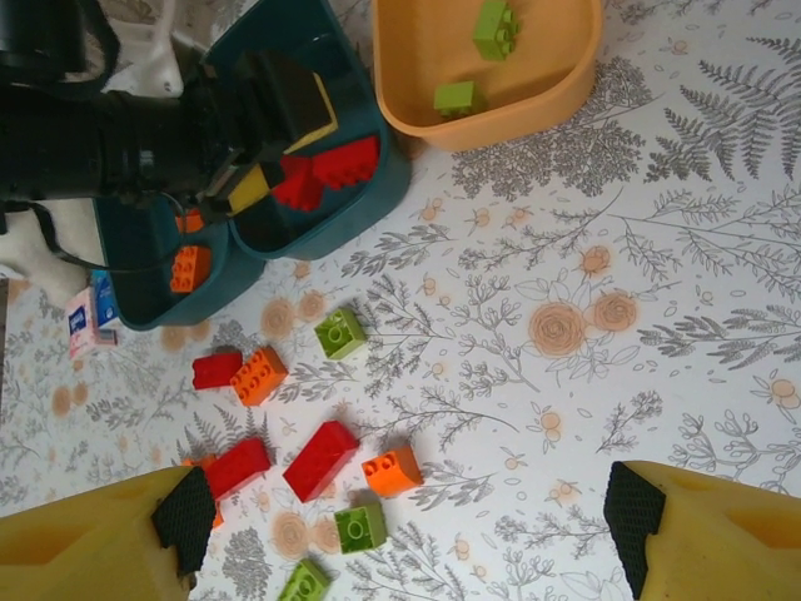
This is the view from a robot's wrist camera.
**How much more forward travel do the fingers need to be level with the orange tray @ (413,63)? A rough figure will do.**
0.39 m

**The orange tray relative to the end effector axis, up/down, as seen from the wrist camera? A rough figure will do.**
up: 0.08 m

**What's the lateral misalignment of the orange tray relative to the jaws? A rough figure will do.**
right: 0.01 m

